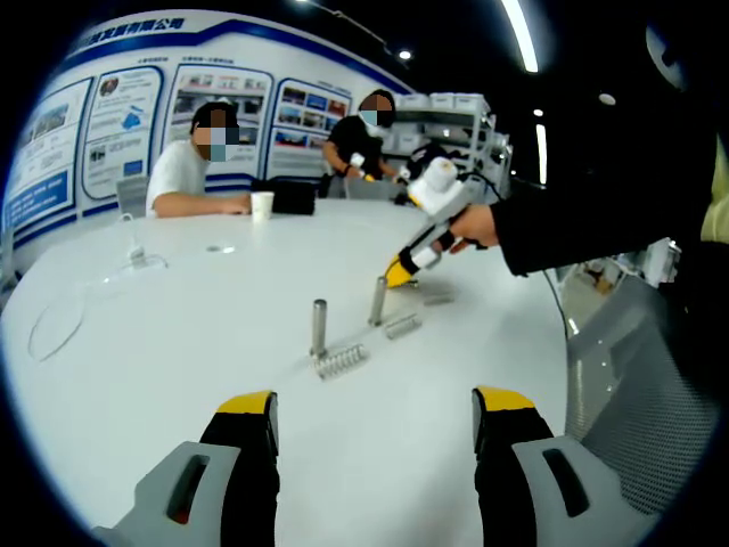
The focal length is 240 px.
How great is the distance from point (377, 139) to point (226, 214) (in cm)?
122.5

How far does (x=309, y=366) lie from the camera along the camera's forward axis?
206mm

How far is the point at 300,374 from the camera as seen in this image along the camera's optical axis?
195 millimetres

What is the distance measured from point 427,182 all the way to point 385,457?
303 mm

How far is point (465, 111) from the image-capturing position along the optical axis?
1.880m

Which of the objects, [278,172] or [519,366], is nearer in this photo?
[519,366]

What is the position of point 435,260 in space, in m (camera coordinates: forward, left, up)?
(0.324, -0.089, 0.027)

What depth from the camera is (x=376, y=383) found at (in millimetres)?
200

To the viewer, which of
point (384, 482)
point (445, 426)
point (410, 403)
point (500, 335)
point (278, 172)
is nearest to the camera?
point (384, 482)

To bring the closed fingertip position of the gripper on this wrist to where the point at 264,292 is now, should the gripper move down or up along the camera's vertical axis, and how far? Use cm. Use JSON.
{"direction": "up", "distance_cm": 4.2}

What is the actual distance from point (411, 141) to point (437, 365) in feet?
9.453

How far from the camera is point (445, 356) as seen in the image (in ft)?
0.809

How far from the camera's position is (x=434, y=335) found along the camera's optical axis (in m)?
0.279

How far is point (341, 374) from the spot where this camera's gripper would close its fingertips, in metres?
0.097

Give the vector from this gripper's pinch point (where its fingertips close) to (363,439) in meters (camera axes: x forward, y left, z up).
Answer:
(0.032, 0.008, -0.056)

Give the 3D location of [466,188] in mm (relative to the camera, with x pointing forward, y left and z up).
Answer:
(290, -128, 123)

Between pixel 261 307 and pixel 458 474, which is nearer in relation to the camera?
pixel 458 474

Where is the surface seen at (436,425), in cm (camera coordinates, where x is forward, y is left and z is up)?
(16.4, -5.3, -11.7)

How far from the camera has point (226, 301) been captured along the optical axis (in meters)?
0.269

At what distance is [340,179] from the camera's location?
1.484 metres

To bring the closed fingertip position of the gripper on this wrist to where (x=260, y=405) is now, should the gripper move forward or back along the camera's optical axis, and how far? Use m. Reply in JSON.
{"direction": "back", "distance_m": 0.028}

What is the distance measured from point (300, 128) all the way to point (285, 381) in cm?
257.2

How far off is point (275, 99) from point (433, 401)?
8.327ft

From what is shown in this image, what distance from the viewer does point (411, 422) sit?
166mm

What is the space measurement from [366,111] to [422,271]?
1.396 m

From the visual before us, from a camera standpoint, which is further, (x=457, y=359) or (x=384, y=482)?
(x=457, y=359)

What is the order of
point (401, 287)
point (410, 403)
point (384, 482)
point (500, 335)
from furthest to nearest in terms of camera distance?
point (401, 287), point (500, 335), point (410, 403), point (384, 482)
